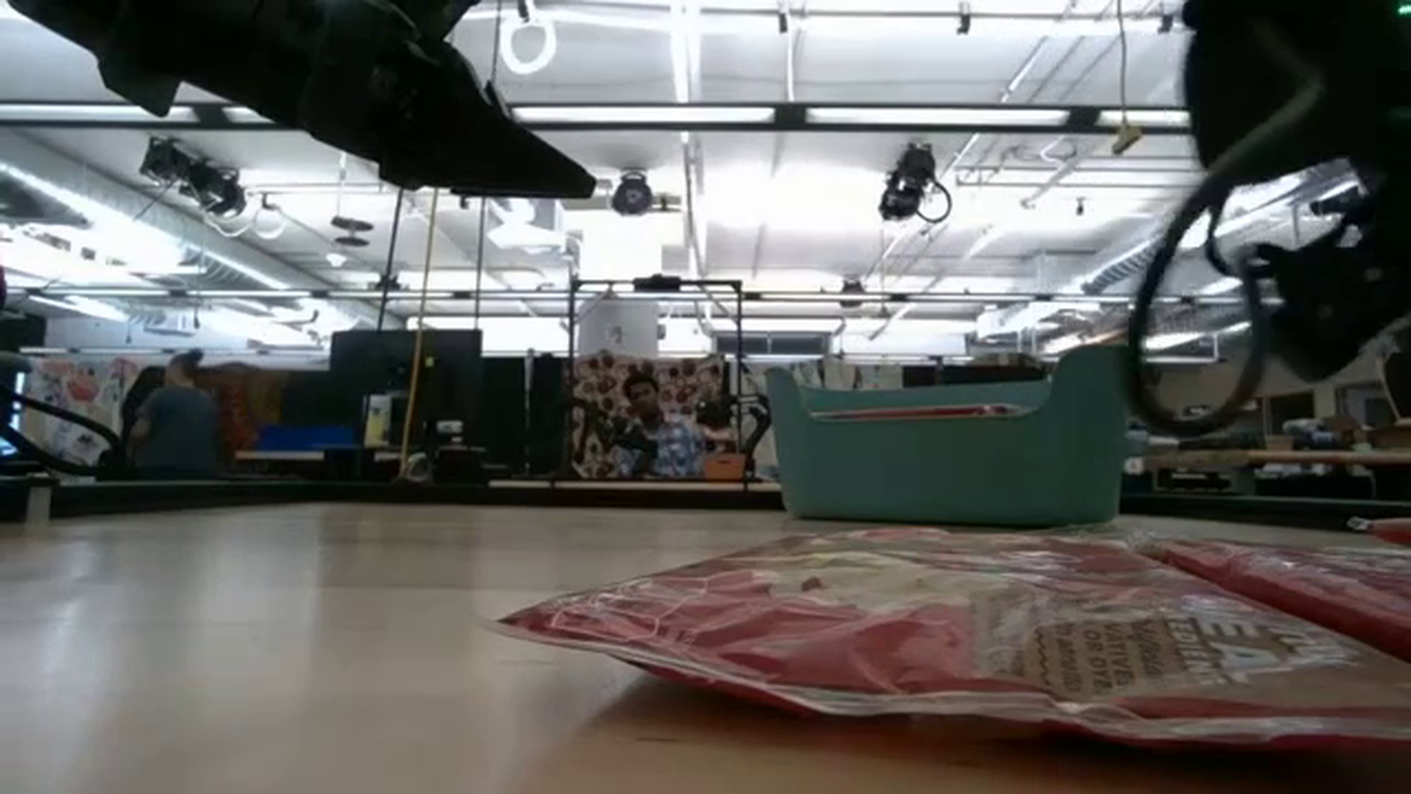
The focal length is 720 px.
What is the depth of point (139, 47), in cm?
31.8
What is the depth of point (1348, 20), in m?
0.213
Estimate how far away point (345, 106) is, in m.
0.258
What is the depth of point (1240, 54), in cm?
23.9
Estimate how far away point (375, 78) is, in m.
0.262
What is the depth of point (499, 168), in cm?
32.8
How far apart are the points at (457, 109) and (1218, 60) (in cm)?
29.7
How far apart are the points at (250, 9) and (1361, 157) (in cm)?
45.8
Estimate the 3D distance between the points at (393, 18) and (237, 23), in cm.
10.8
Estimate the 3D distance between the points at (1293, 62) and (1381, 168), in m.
0.086
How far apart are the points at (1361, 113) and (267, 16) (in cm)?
41.1
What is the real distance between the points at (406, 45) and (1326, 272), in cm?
36.4
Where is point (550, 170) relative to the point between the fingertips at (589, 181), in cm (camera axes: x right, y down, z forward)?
-1.5, 0.1, -2.1
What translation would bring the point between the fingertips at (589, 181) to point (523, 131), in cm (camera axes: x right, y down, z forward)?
-2.5, -1.4, -2.9
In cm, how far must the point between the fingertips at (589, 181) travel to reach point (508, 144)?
4.4
